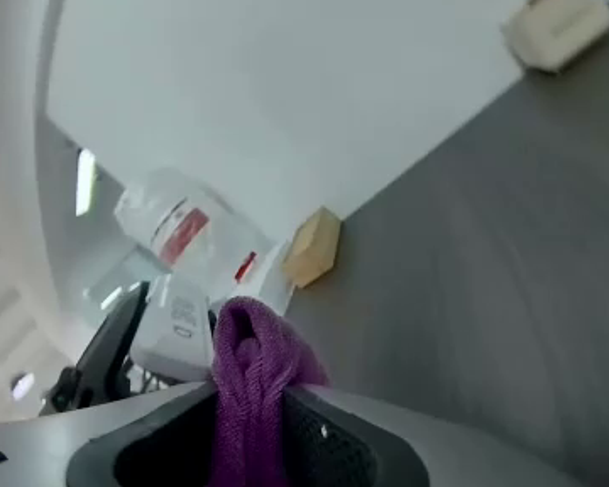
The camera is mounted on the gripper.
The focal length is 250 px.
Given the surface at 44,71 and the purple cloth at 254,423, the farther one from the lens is the surface at 44,71.
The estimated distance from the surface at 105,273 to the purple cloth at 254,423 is 440.4 cm.
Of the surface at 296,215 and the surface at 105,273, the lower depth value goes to the surface at 296,215.
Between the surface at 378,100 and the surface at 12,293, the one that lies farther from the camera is the surface at 12,293.
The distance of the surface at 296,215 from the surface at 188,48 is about 60.3 cm.
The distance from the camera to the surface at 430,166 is 56.7 cm.
